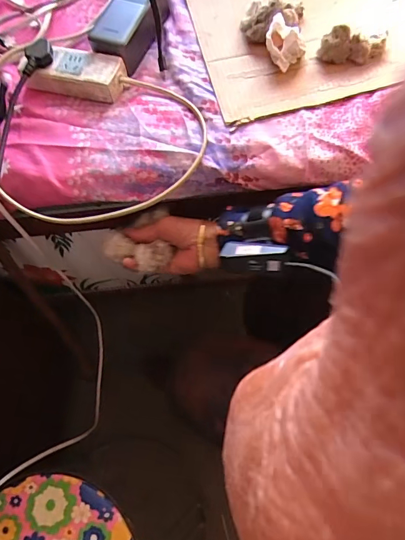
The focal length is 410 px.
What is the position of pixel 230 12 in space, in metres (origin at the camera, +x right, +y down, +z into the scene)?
(0.039, -0.354, 0.560)

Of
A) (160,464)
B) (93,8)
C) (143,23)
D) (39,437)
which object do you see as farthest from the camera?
(160,464)

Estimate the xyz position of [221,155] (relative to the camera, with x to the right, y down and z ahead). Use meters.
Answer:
(0.022, -0.132, 0.470)

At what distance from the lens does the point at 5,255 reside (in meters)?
0.598

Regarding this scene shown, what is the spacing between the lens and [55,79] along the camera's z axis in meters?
0.510

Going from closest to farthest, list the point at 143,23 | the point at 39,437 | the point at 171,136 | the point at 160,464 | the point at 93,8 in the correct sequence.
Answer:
the point at 171,136, the point at 143,23, the point at 93,8, the point at 39,437, the point at 160,464

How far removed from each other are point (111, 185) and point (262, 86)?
0.726 feet

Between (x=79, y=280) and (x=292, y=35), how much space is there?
0.570 meters

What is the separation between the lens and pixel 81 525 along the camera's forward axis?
1.816 feet

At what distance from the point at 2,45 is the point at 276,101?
387 mm

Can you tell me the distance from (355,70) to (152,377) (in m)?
0.818

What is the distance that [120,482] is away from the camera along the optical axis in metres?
0.904

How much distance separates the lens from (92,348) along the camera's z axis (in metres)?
0.854

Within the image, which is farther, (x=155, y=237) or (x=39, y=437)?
(x=39, y=437)

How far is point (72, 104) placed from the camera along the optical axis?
20.35 inches

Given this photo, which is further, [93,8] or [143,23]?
[93,8]

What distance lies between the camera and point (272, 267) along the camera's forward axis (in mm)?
412

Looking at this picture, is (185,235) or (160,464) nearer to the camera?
(185,235)

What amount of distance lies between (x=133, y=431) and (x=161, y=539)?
23.1 cm

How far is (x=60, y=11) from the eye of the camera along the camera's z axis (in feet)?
1.918

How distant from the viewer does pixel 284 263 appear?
1.347 ft

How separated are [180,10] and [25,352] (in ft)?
1.981

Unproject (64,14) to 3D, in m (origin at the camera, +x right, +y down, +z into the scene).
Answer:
(-0.197, -0.365, 0.583)
